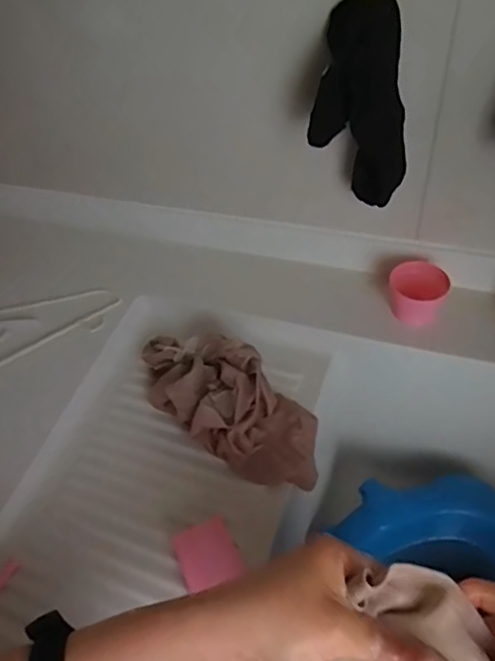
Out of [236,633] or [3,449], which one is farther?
[3,449]

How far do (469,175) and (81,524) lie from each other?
1.635 feet

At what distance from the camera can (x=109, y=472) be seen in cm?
54.9

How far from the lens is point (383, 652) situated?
31.2cm

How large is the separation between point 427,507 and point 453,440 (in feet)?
0.315

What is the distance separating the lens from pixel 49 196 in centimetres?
77.0

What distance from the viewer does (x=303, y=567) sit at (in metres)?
0.324

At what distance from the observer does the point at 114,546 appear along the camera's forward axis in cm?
50.5

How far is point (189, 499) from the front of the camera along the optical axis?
533 millimetres

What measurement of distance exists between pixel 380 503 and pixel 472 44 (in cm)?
45.1

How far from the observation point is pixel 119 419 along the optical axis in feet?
1.907

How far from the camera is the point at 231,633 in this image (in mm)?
300

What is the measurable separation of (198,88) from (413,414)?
0.762m

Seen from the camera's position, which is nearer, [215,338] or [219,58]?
[215,338]

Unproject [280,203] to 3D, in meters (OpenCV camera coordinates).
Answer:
(0.036, -0.144, 0.616)

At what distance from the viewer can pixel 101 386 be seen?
0.621 m

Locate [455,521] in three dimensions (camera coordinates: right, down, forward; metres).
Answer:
(0.217, 0.200, 0.603)

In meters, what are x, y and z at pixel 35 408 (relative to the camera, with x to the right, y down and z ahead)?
(-0.237, 0.086, 0.597)

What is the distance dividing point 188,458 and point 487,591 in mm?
300

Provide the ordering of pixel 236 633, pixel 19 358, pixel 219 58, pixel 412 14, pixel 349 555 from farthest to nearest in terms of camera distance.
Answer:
pixel 219 58
pixel 19 358
pixel 412 14
pixel 349 555
pixel 236 633

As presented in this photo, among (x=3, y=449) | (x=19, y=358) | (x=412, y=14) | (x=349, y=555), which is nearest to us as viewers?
(x=349, y=555)

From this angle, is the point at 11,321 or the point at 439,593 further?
the point at 11,321
